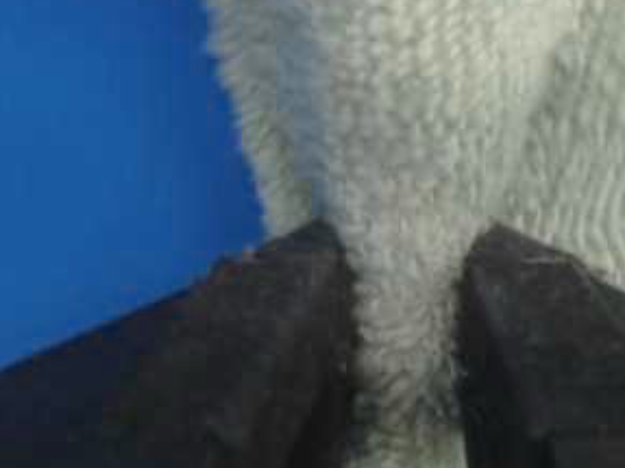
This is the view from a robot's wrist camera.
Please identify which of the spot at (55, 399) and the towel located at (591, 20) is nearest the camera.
The spot at (55, 399).

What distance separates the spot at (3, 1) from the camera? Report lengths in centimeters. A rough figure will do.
14 cm.

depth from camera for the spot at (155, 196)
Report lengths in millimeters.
148 mm.

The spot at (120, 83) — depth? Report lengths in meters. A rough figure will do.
0.14 m.

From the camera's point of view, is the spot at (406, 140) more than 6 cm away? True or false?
True.

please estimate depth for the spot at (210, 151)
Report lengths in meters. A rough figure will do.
0.14 m.

